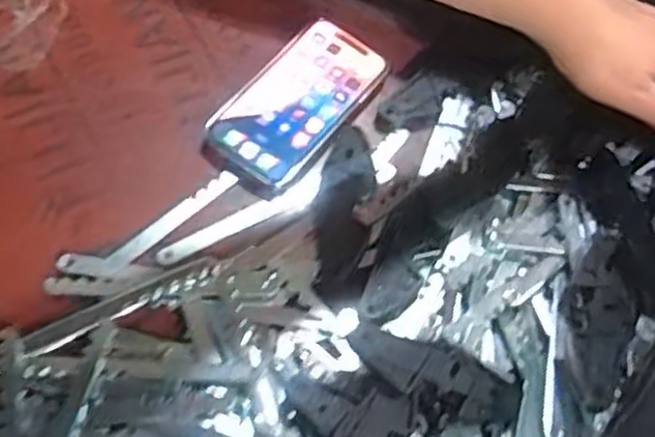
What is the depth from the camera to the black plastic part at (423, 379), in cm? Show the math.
Edge pixels: (349, 333), (517, 414)
True size parallel to the image plane ≈ 11.5 cm
Size in the image = √((517 − 349)² + (414 − 333)²) = 187 px
Focal length ≈ 750 px
Distance = focal length × true size / size in the image = 750 × 11.5 / 187 = 46.1 cm
